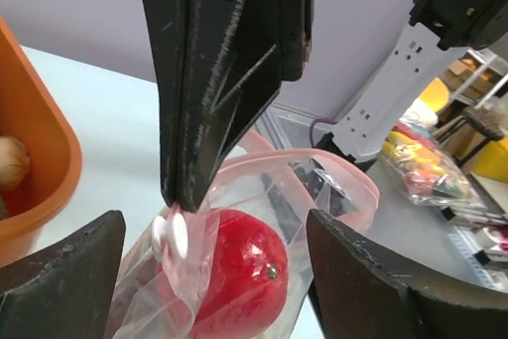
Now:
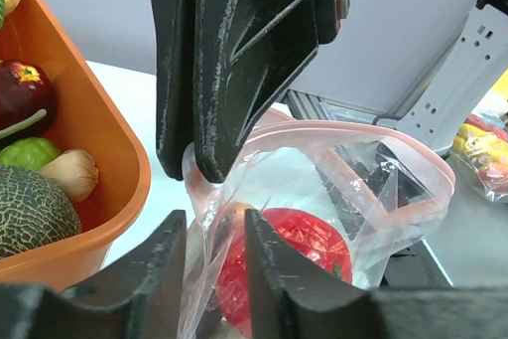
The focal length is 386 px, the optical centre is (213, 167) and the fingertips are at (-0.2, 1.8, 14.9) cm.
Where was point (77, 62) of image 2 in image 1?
[12, 48]
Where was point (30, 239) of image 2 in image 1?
out of view
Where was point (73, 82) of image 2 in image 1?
[7, 67]
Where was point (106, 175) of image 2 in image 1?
[38, 164]
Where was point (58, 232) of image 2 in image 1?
out of view
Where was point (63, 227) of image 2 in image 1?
out of view
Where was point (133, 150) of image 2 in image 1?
[66, 140]
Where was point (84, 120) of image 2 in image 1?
[16, 107]
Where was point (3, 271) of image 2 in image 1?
out of view
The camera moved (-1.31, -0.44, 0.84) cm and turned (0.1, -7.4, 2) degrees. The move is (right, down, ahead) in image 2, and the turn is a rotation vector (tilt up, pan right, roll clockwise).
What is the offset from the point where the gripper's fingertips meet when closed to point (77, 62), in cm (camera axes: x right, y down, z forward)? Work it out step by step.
Same point in image 1: (12, 48)
Lens distortion: small, but the shift is too small to rely on once the turn is undone
Depth ≈ 34.8 cm
Right of the camera = (x - centre x) · depth / focal length = (77 - 213) · 34.8 / 386 = -12.3 cm
Down from the camera = (y - centre y) · depth / focal length = (62 - 167) · 34.8 / 386 = -9.5 cm
From the fingertips = (right, down, depth) - fingertips = (-12.3, -9.5, 34.8) - (-0.2, 1.8, 14.9) = (-12.1, -11.3, 19.9) cm
Is that point where the fingertips would close? no
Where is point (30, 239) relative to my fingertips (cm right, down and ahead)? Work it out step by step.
Same point in image 1: out of view, so can't triangulate
Depth ≈ 25.4 cm
Right of the camera = (x - centre x) · depth / focal length = (30 - 213) · 25.4 / 386 = -12.0 cm
Down from the camera = (y - centre y) · depth / focal length = (239 - 167) · 25.4 / 386 = 4.7 cm
From the fingertips = (right, down, depth) - fingertips = (-12.0, 4.7, 25.4) - (-0.2, 1.8, 14.9) = (-11.8, 2.9, 10.5) cm
Is that point where the fingertips would close? no
